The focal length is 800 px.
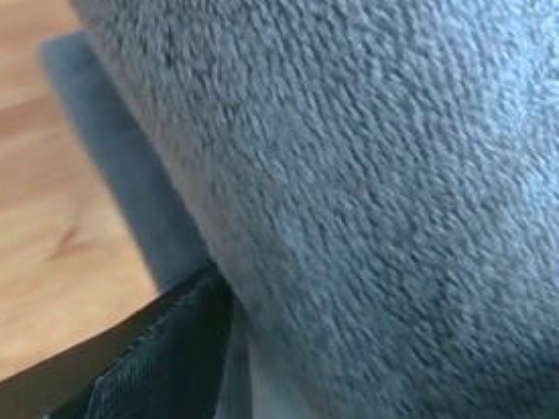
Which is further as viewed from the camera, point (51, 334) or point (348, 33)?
point (51, 334)

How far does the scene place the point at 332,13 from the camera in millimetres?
97

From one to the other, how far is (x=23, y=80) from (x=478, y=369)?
0.334 meters

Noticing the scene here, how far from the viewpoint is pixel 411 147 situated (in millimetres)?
100

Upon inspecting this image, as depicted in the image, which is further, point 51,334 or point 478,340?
point 51,334

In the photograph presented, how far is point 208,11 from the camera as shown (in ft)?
0.329

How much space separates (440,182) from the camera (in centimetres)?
10.2

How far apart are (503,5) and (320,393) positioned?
65 mm

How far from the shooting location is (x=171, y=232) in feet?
0.461

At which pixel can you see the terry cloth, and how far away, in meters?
(377, 100), 0.098 meters

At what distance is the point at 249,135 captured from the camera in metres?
0.104

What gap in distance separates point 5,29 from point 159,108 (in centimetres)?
32.5

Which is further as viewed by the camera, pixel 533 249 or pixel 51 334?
pixel 51 334

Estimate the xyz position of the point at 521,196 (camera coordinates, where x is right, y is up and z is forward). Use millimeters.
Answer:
(33, 2, 104)

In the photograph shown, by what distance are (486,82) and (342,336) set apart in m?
0.043

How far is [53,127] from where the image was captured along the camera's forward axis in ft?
1.337

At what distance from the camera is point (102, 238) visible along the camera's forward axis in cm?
41.1

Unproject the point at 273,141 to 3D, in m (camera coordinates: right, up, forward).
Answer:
(0.000, 0.009, 0.104)
